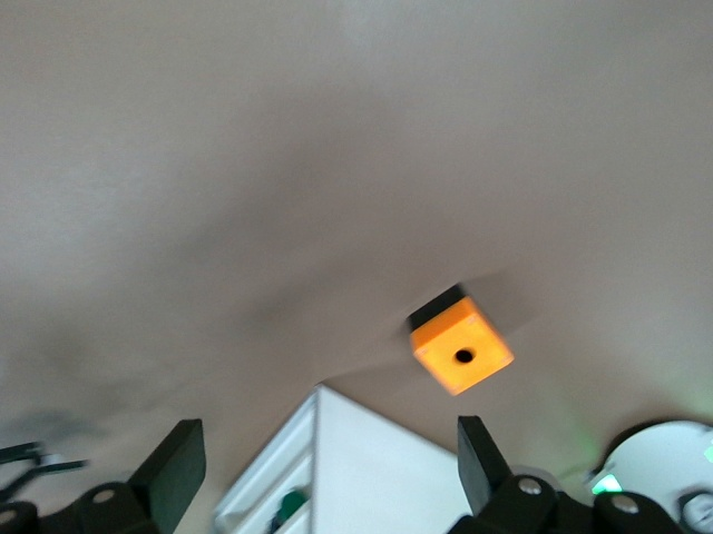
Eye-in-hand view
What's the actual width across the orange box located at column 457, row 344? (Unit: centimetres)

7.8

What's the depth of the orange box located at column 457, row 344 in this frame? (Unit: centimetres)

43.1

